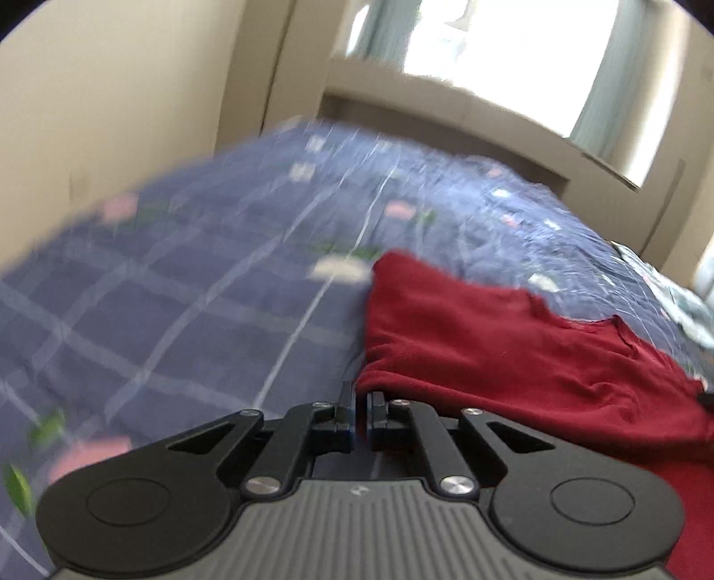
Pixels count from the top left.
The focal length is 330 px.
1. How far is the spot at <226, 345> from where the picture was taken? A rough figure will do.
The depth is 18 cm.
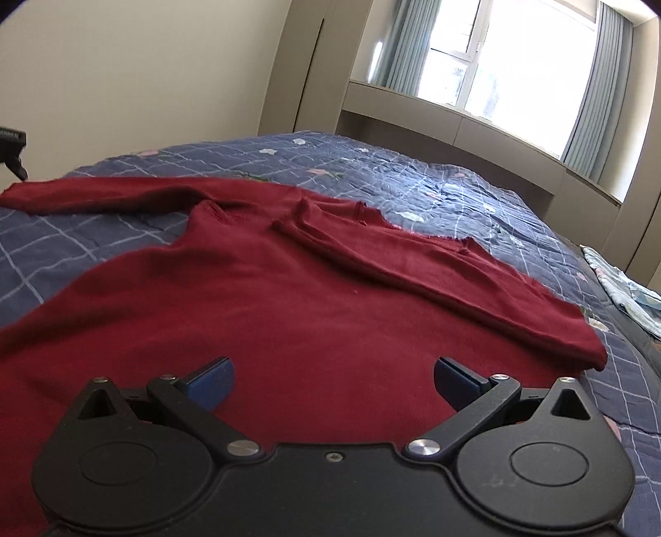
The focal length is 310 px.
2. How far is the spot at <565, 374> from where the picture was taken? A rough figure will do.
The depth is 22 cm.
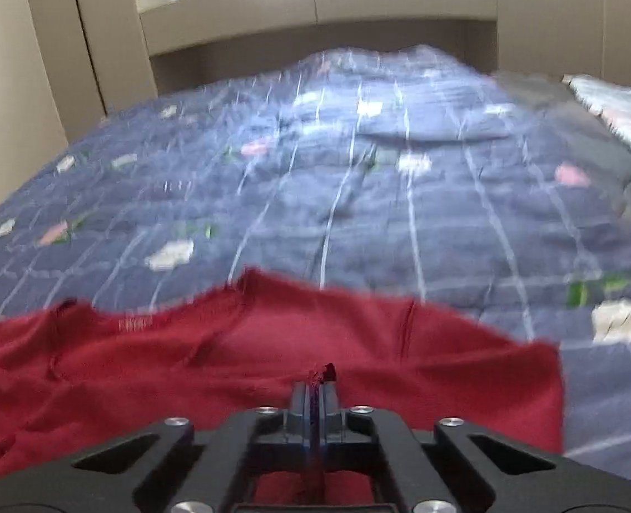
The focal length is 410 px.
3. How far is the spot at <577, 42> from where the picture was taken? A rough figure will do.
The depth is 125 cm.
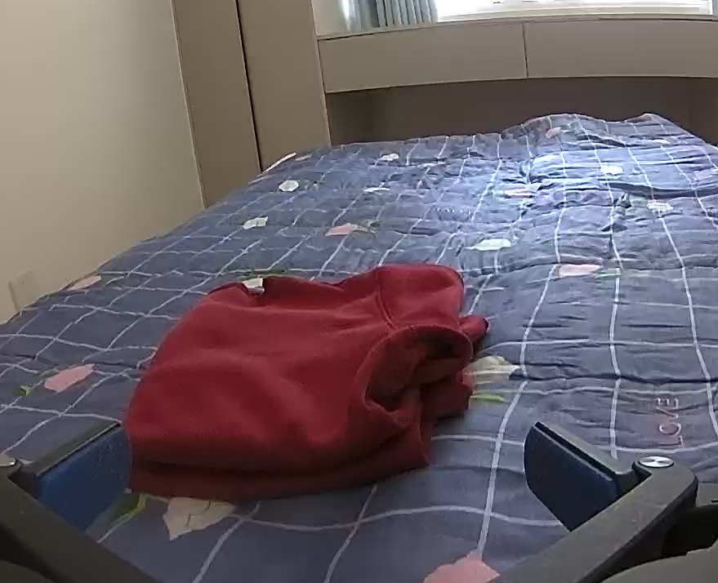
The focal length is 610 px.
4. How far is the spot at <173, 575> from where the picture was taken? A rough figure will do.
The depth is 28 cm.
